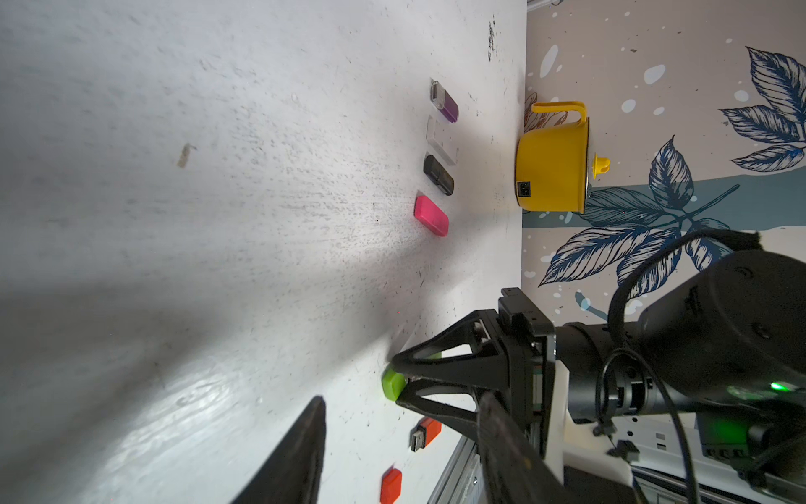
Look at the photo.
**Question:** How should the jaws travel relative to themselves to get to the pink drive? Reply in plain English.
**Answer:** The displacement from the fingertips to the pink drive in the end-effector frame is 0.024 metres right, 0.002 metres up and 0.164 metres forward.

